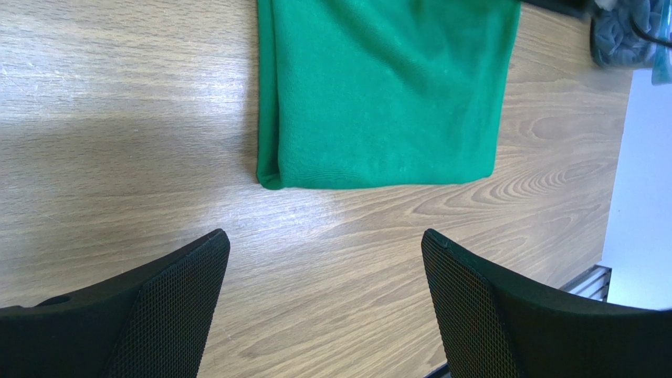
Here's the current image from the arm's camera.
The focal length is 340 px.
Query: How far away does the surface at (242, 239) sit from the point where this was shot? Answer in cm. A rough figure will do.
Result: About 21 cm.
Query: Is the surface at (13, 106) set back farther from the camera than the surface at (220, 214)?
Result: No.
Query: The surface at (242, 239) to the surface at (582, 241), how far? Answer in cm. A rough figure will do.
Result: About 63 cm.
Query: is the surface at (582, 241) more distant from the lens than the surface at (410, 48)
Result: Yes.
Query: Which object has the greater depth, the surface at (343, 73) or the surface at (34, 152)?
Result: The surface at (343, 73).
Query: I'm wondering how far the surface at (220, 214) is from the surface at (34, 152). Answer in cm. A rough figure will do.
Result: About 9 cm.
